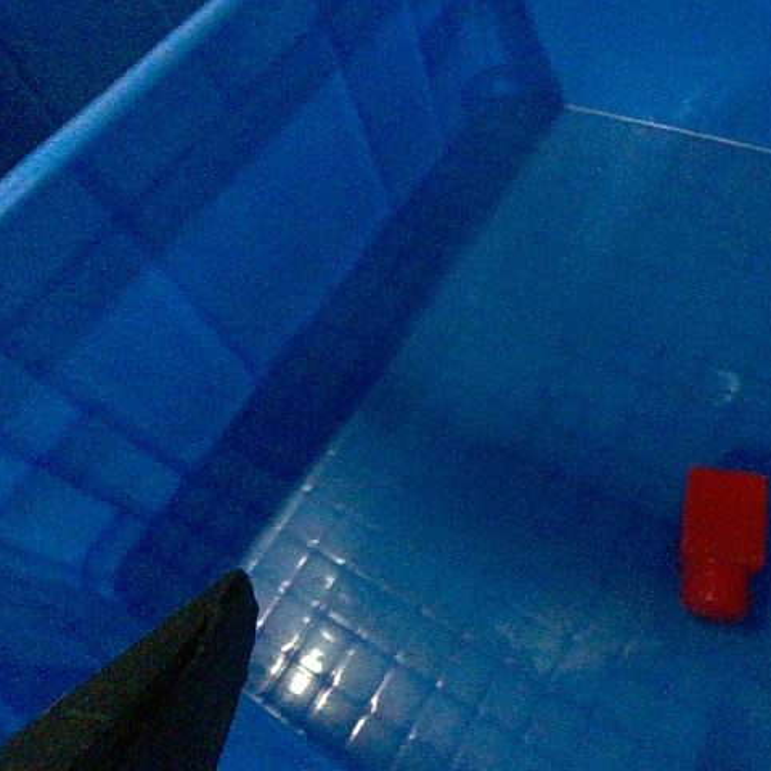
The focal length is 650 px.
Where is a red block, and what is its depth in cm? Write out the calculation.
Position in the image: (726, 538)
Endpoints: (718, 622), (728, 470)
Size in pixels = √((728 - 718)² + (622 - 470)²) = 152 px
Physical size ≈ 6.1 cm
Distance from the camera = focal length × physical size / size in pixels = 650 × 6.1 / 152 = 26.1 cm
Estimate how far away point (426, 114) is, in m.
0.39
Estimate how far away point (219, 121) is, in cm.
27.2
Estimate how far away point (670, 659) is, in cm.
26.2
